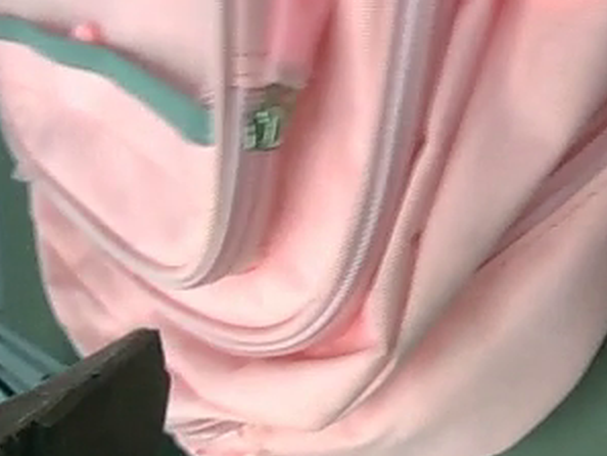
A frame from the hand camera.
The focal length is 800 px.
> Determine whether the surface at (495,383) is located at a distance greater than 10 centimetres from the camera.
yes
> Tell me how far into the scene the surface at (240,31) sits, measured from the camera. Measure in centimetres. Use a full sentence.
The distance from the camera to the surface at (240,31) is 18.4 centimetres.
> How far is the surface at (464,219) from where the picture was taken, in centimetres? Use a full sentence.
The surface at (464,219) appears at a camera distance of 18.3 centimetres.
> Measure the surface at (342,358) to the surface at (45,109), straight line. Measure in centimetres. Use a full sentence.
Measured in 3D, the distance from the surface at (342,358) to the surface at (45,109) is 17.0 centimetres.
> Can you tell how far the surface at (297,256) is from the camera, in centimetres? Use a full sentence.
The surface at (297,256) lies at roughly 21.8 centimetres from the camera.
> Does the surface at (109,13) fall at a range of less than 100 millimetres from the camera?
no
